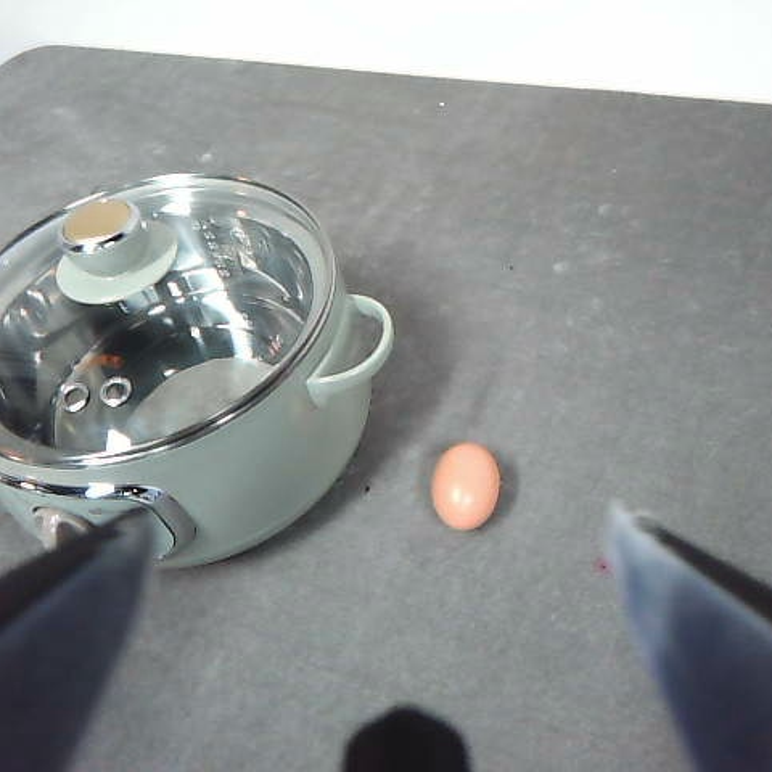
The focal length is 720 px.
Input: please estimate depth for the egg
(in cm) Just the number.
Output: 43.8
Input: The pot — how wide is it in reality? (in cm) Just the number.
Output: 23.9
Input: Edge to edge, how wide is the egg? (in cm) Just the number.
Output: 4.1
